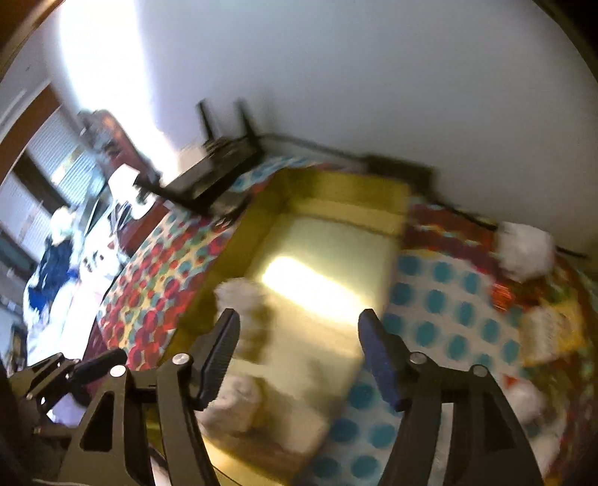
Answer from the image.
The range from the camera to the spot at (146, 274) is 308 mm.
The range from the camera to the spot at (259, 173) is 343 mm.
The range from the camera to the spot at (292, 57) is 210 mm.
